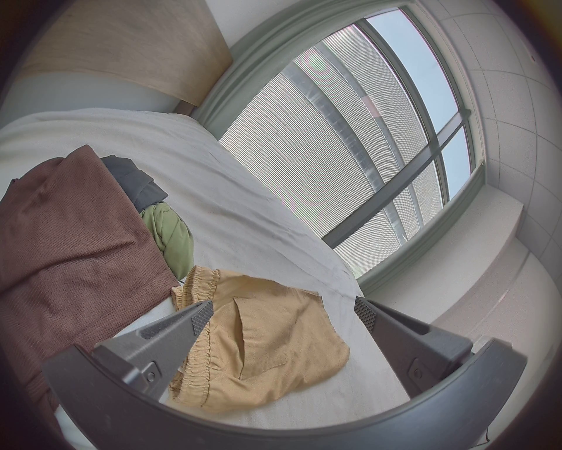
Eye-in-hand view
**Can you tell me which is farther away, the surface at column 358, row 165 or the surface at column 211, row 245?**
the surface at column 358, row 165

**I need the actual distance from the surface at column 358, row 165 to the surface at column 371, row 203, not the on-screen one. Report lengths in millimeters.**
approx. 401 mm

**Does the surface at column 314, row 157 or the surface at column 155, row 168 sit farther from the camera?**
the surface at column 314, row 157

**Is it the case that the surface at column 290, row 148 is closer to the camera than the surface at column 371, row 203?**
yep

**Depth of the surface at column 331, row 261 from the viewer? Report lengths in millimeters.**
approx. 1076 mm

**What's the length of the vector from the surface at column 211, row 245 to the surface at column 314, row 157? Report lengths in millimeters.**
approx. 1095 mm

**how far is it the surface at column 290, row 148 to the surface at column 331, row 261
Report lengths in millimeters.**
approx. 906 mm

